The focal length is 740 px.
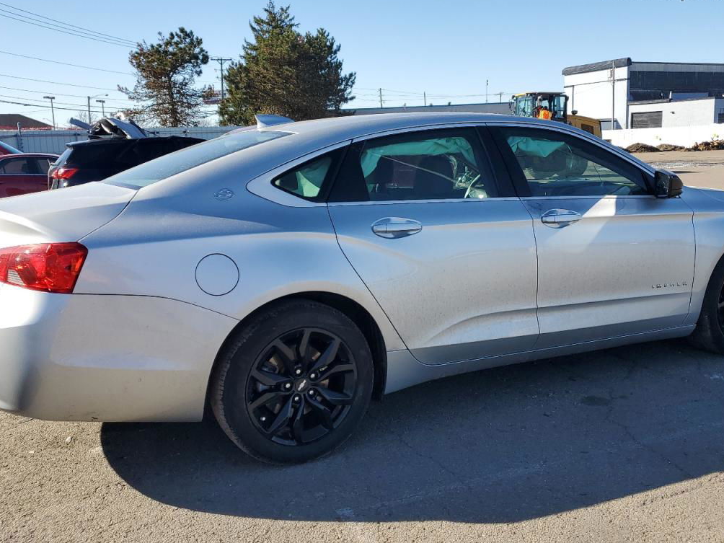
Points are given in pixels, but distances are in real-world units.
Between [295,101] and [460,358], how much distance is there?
50756mm

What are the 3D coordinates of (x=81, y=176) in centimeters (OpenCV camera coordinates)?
(-350, -119, 930)

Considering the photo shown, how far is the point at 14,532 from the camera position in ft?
9.68

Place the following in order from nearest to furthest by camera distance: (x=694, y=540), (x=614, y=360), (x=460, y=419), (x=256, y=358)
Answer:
(x=694, y=540) → (x=256, y=358) → (x=460, y=419) → (x=614, y=360)

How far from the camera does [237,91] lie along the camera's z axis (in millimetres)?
54553

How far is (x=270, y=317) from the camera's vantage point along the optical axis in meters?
3.29

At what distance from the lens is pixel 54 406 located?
3.07m

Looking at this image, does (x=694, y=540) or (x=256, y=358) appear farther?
(x=256, y=358)

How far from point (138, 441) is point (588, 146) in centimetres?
306

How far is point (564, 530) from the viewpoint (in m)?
2.86

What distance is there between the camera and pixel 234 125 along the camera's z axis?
5259cm

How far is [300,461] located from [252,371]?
1.67ft

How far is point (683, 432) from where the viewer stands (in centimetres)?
376

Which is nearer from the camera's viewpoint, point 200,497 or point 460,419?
point 200,497

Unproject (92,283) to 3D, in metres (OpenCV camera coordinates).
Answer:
(-1.08, 0.05, 2.99)

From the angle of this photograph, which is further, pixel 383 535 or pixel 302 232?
pixel 302 232

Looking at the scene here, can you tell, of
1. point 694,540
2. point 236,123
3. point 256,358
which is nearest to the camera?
point 694,540

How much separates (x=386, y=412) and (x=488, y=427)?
0.59m

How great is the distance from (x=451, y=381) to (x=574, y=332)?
0.84 meters

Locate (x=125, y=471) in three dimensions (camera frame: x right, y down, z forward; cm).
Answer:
(-111, 94, 347)

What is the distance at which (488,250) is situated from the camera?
12.6ft

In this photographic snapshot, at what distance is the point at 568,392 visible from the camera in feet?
14.2

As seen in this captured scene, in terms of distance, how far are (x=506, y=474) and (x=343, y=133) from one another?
1.83 metres
